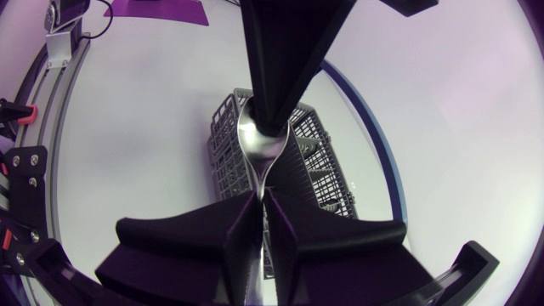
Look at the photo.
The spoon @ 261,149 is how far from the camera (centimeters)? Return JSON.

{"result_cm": 10.1}

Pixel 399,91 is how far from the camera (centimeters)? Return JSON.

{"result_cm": 57.1}

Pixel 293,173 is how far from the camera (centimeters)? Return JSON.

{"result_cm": 26.5}

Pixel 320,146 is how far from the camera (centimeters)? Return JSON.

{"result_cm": 30.4}

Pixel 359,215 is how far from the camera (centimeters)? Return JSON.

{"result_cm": 42.7}

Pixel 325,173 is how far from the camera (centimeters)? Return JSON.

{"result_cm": 28.1}

